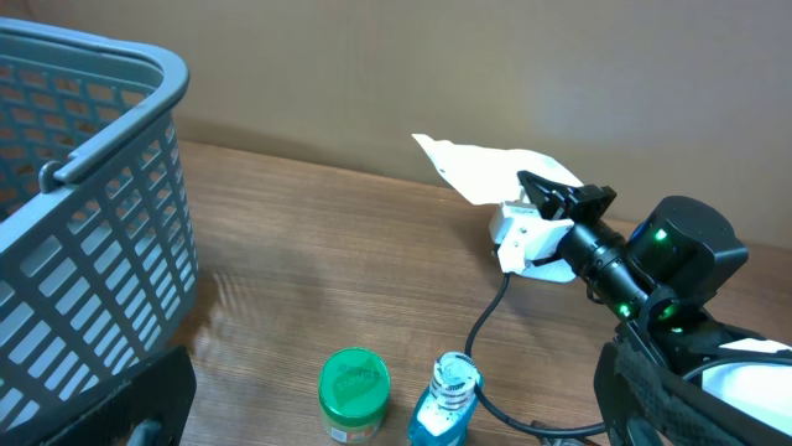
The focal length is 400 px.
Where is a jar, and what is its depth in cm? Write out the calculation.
Position in the image: (353, 377)
Opposite edges: (318, 395), (387, 395)
Span in the image = 387 - 318 = 69 px
Actual span ≈ 6.1 cm
Depth = focal length · actual span / span in the image = 400 · 6.1 / 69 = 35.4 cm
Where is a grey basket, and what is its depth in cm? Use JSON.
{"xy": [100, 266], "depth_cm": 29.8}
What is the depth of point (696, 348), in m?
0.30
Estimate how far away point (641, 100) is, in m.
0.55
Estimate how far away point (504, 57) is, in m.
0.54
